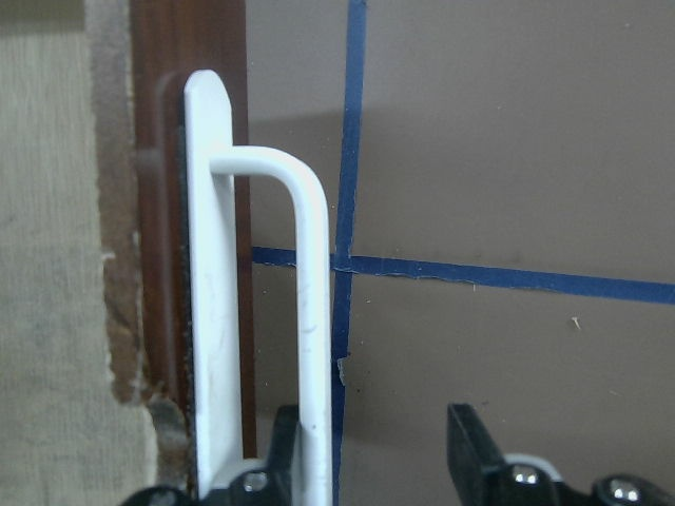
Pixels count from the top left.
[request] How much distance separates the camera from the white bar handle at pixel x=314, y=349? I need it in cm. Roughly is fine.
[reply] Approx. 13 cm.
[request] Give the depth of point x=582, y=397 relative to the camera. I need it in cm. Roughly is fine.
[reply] Approx. 25 cm.
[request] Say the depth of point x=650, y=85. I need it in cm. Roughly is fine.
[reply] Approx. 23 cm.
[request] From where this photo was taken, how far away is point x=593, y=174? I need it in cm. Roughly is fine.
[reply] Approx. 24 cm.
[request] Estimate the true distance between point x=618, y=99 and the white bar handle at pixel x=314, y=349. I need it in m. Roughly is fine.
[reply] Approx. 0.20 m.
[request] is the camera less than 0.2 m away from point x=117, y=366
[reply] Yes.
